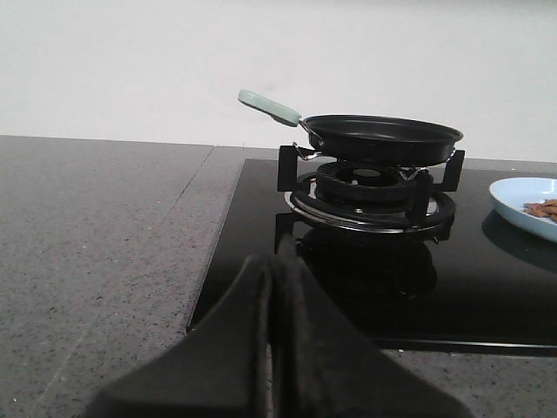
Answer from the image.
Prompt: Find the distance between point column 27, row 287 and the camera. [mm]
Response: 300

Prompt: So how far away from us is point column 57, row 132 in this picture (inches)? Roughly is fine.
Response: 29

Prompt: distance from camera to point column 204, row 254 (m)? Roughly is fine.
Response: 0.36

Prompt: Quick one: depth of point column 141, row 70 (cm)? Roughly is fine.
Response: 70

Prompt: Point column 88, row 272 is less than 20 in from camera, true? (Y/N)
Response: Y.

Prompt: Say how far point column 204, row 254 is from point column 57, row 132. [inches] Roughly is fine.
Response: 20

